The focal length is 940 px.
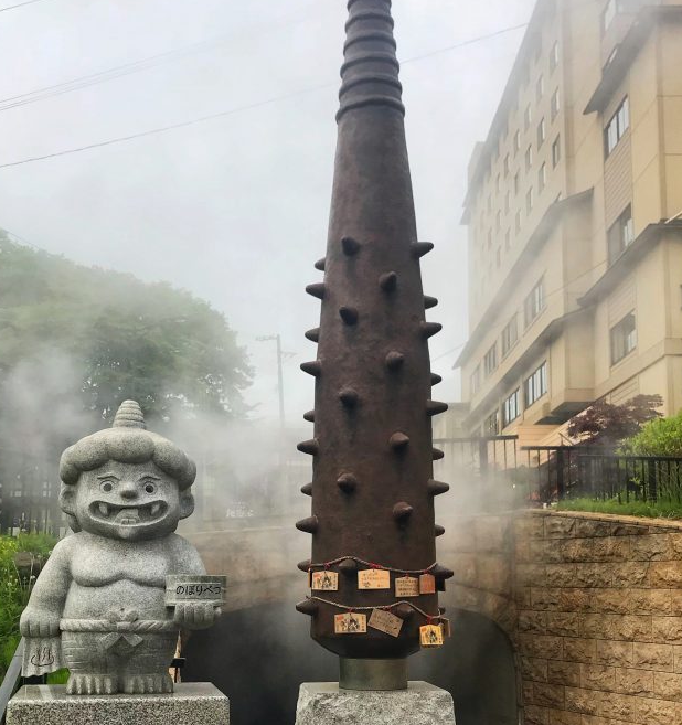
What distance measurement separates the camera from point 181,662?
240 inches

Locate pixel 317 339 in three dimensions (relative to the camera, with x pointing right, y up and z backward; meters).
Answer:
(-0.14, 0.14, -5.71)

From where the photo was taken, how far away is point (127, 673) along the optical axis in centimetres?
457

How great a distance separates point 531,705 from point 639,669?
148cm

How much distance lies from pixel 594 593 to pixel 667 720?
4.03 ft

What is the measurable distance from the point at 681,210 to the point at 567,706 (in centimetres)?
922

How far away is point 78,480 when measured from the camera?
194 inches

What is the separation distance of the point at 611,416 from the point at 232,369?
33.2 ft

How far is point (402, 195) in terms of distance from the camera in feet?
18.9

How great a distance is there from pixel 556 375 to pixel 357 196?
537 inches

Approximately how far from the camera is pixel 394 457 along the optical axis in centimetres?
535

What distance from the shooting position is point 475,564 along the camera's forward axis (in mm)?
9763

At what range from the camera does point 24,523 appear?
46.8 feet

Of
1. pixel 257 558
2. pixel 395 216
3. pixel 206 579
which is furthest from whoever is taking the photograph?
pixel 257 558

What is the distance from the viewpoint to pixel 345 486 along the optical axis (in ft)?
17.3

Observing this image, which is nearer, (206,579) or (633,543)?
(206,579)

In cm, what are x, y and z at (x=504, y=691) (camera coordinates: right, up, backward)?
(171, -343, -984)

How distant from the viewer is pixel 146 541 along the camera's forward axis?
4.85 meters

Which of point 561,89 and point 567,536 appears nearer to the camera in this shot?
point 567,536

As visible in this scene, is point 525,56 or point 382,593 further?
point 525,56

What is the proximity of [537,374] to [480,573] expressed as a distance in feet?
35.8

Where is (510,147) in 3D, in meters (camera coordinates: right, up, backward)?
(4.21, 5.35, -23.54)

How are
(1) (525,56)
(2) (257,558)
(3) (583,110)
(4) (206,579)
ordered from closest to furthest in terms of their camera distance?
1. (4) (206,579)
2. (2) (257,558)
3. (3) (583,110)
4. (1) (525,56)
